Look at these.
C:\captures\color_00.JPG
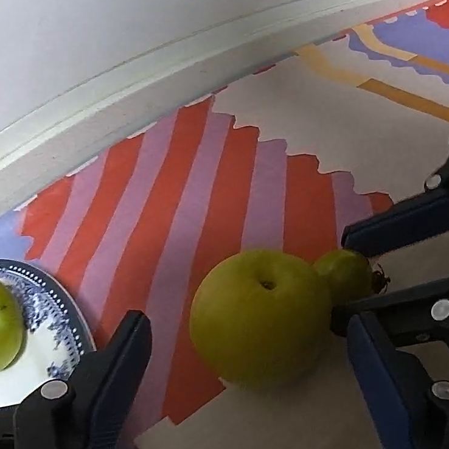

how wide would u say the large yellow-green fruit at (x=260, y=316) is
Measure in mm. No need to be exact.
About 47 mm.
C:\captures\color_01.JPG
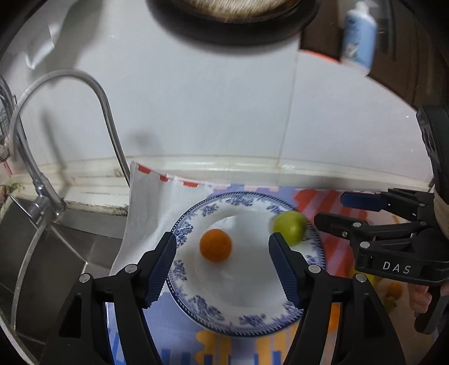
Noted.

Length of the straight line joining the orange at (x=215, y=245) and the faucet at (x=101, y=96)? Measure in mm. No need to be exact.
Roughly 208 mm in a straight line.
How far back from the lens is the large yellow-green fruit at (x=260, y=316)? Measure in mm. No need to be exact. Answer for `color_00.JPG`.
Estimated at 110 mm.
